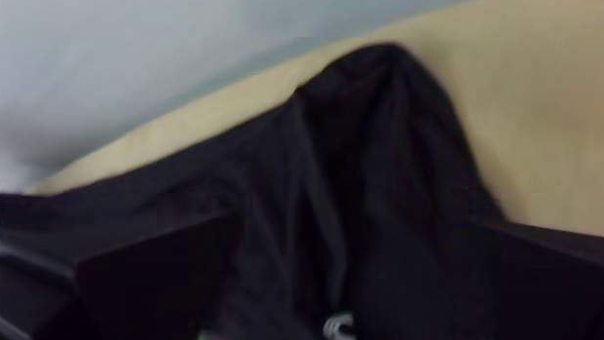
The estimated distance from the creased t-shirt at column 373, row 118 to point column 211, row 190 is 12.7cm.
In this image, the depth of the creased t-shirt at column 373, row 118 is roughly 20.9cm.
The estimated distance from point column 332, row 261 to point column 266, row 325 is 6.5cm.
Between point column 496, row 259 and point column 266, row 325, the more distant from the lens is point column 266, row 325.
The straight-line distance between point column 519, row 254 and point column 500, row 281 is 1.2cm.
